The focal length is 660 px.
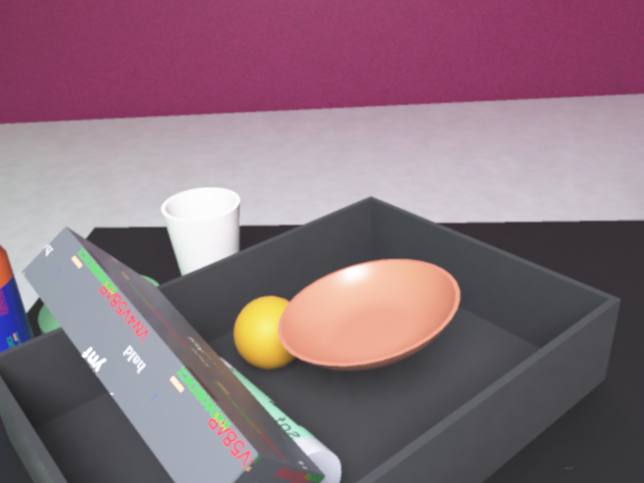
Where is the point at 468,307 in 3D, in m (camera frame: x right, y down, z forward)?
(0.133, 0.060, 0.604)

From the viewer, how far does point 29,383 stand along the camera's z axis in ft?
1.573

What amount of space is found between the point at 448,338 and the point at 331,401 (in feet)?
0.415

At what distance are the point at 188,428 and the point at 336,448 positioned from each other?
0.190m

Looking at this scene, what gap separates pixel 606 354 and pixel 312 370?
227 millimetres

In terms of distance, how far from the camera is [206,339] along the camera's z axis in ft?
1.899

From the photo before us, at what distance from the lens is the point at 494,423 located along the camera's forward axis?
420 millimetres

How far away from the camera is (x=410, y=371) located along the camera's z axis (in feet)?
1.759

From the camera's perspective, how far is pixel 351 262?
672mm

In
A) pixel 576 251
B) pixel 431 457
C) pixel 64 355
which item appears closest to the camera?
pixel 431 457

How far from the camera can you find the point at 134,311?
0.336m

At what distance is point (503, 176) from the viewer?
265.8cm

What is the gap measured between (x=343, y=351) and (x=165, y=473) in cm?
15.2

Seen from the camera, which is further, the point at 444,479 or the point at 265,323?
the point at 265,323

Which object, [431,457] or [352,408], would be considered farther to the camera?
[352,408]

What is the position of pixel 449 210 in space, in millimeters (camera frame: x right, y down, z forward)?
(463, -111, 2409)

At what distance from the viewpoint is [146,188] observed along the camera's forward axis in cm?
273.2
